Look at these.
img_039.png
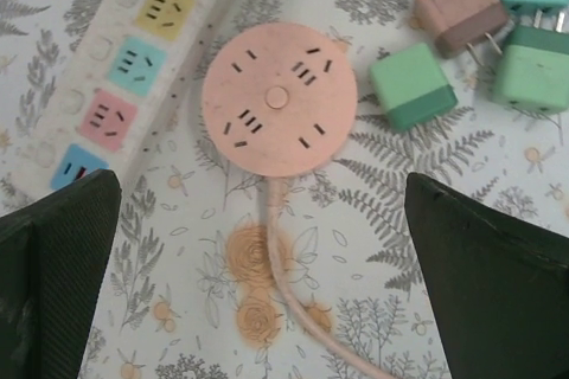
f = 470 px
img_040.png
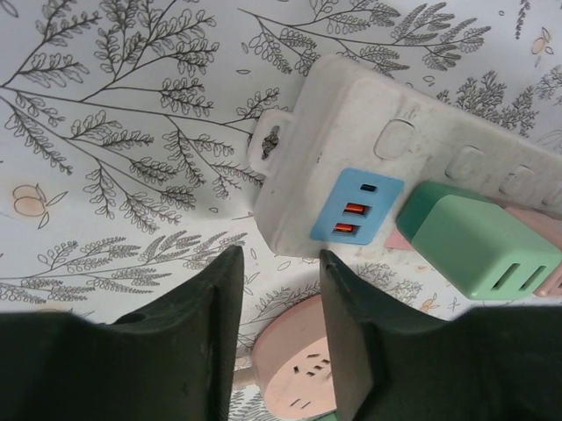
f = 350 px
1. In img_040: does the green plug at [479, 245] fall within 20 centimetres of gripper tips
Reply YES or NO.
YES
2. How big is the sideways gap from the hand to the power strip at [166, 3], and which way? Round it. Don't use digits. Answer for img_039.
Left: seven centimetres
